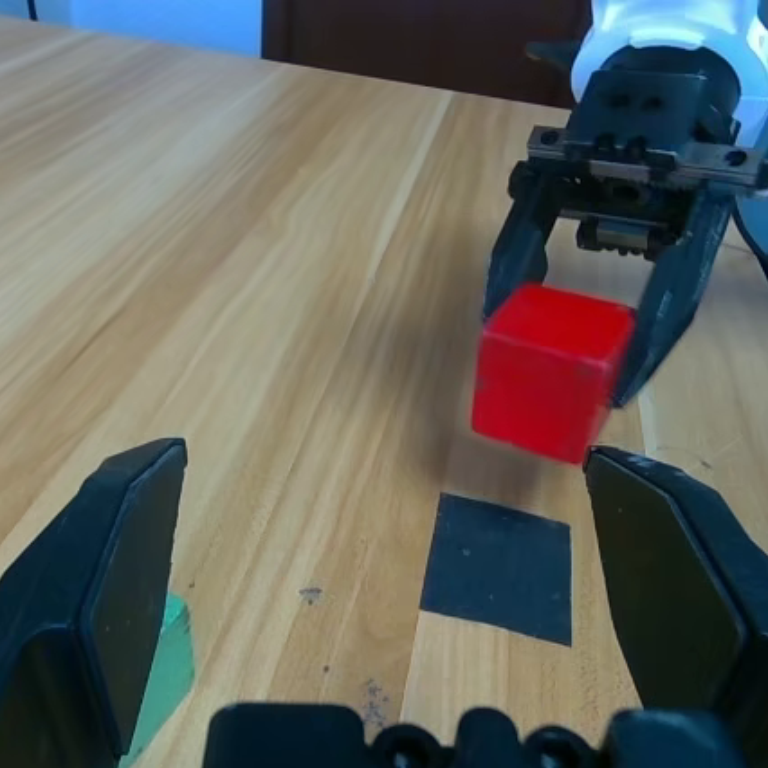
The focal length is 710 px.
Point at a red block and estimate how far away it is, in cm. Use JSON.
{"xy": [552, 347], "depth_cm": 20.7}
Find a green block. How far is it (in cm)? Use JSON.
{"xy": [172, 667], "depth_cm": 18.2}
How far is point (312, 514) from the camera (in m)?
0.25
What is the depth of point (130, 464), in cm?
10.5
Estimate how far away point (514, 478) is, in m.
0.28
